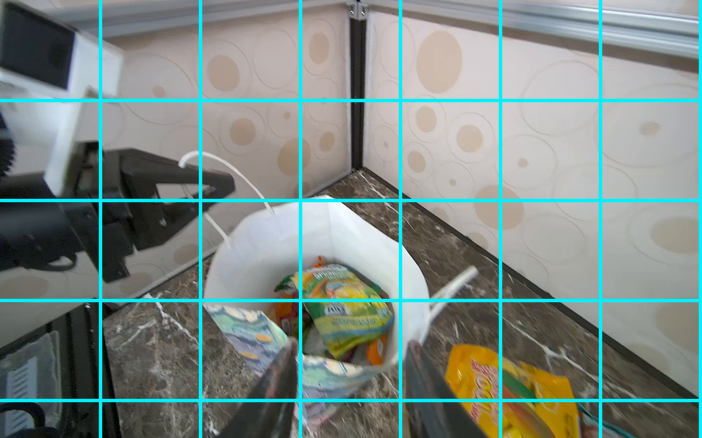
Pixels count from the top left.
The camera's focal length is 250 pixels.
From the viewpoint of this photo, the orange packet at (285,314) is 37.3 cm away.
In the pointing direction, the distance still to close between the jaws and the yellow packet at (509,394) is 13.8 cm.
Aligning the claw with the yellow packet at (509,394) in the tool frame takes 22.5 cm right and 27.5 cm down.
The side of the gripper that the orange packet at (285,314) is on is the left.
